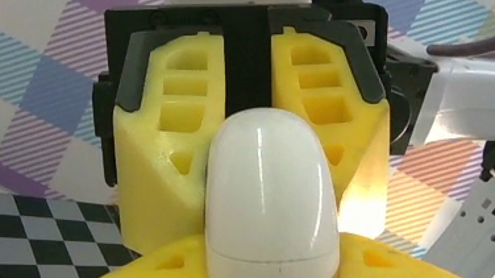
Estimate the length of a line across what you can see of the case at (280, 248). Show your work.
Physical size ~ 1.9 cm
Edges: (206, 248), (340, 248)
Apparent size = 340 - 206 = 134 px
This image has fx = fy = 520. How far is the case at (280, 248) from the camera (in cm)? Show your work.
Depth = focal length * physical size / apparent size = 520 * 1.9 / 134 = 7.4 cm
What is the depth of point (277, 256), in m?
0.07
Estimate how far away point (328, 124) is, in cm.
11.3
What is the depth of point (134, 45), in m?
0.14
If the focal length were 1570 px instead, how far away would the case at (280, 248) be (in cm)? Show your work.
Depth = focal length * physical size / apparent size = 1570 * 1.9 / 134 = 22.3 cm
